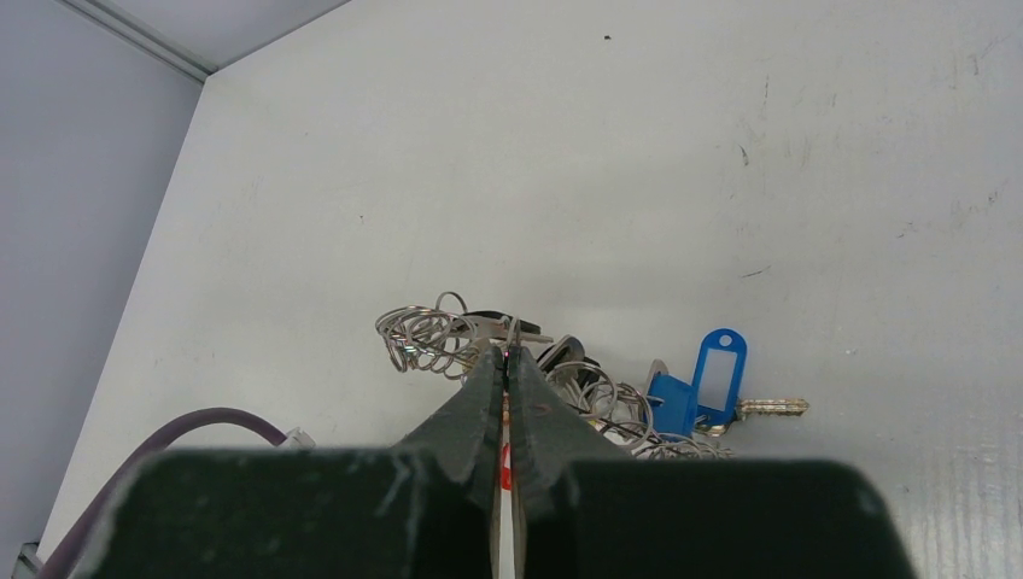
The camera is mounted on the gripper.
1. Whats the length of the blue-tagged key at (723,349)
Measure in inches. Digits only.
1.9
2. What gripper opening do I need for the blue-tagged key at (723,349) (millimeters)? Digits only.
21
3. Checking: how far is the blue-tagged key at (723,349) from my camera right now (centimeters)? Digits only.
25.6
